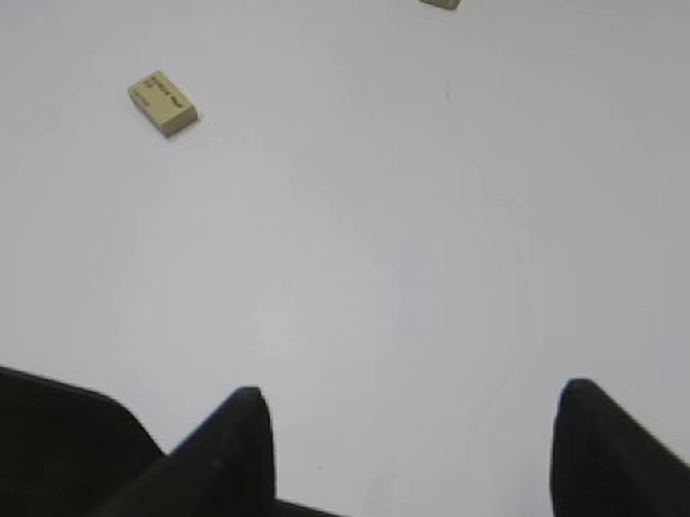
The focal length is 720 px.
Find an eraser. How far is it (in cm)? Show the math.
Pixel: (158, 96)
Edge pixels: (143, 80), (184, 126)
Size in the image = sqrt((184 - 143)^2 + (126 - 80)^2) = 62 px
True size ≈ 3.3 cm
Distance = focal length * true size / size in the image = 720 * 3.3 / 62 = 38.3 cm
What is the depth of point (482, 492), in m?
0.311
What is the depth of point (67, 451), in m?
0.997
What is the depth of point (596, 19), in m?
0.428
